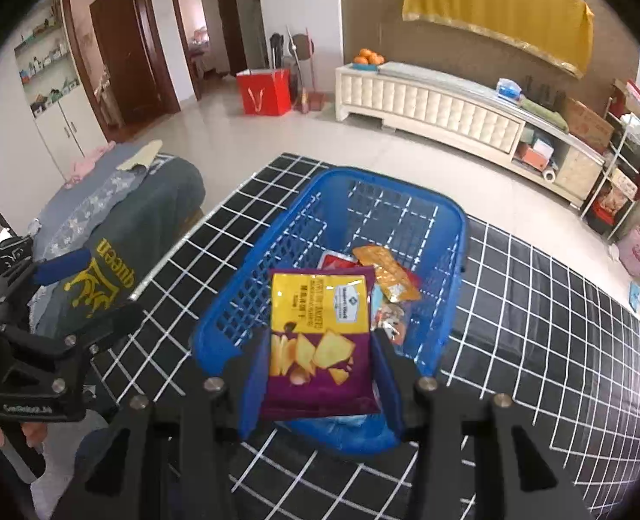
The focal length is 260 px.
**Question:** Give me the direct distance from point x=328, y=242 to point x=463, y=137. Measure in m. Round it.
**Answer:** approx. 1.29 metres

**Question:** From this vantage point, how far off is point x=264, y=244? Measure in m. Round it.
**Answer:** approx. 0.22 metres

**Question:** Please tell me the depth of point x=328, y=242 as seen from the camera. Measure in m. Round it.
**Answer:** approx. 0.34 metres

**Question:** Which of point x=154, y=175 or point x=488, y=325 is the shorter distance from the camera?
**Answer:** point x=488, y=325

**Question:** Which is closer: point x=307, y=273, point x=500, y=299?
**Answer:** point x=307, y=273

**Question:** For this image, determine the depth of point x=463, y=137. Measure in m. Round it.
**Answer:** approx. 1.16 metres

